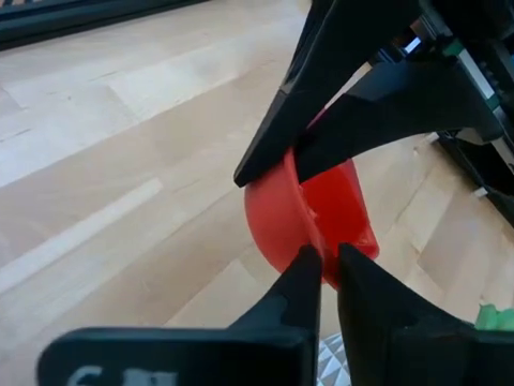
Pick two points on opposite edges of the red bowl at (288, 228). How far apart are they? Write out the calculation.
Real size ≈ 4.3 cm
Edge pixels: (288, 151), (326, 280)
Size in pixels = √((326 - 288)² + (280 - 151)²) = 134 px
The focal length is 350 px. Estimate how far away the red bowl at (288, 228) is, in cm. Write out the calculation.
Depth = focal length · real size / size in pixels = 350 · 4.3 / 134 = 11.2 cm
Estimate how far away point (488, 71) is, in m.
0.111
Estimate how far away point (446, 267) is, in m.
0.409
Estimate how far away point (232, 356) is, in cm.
3.6
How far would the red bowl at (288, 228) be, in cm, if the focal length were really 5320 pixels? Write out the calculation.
Depth = focal length · real size / size in pixels = 5320 · 4.3 / 134 = 170.7 cm
